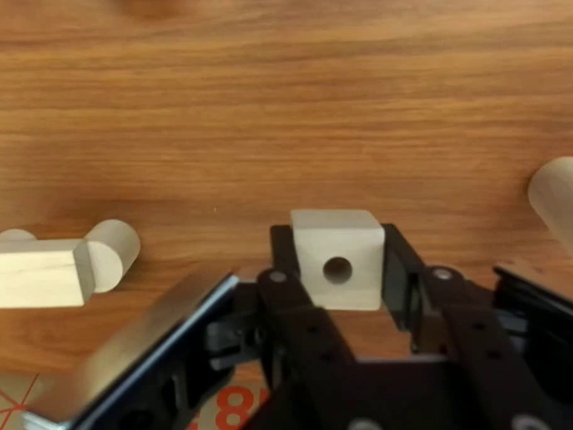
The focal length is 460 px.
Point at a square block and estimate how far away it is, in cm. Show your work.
Pixel: (340, 286)
Edges: (334, 310), (338, 209)
Span in pixels = sqrt((338 - 334)^2 + (310 - 209)^2) = 101 px
Actual span: about 3.8 cm
Distance = focal length * actual span / span in pixels = 460 * 3.8 / 101 = 17.3 cm
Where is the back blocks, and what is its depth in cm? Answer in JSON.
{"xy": [23, 278], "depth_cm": 21.3}
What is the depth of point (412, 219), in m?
0.236
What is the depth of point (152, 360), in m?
0.093
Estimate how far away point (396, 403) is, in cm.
8.2
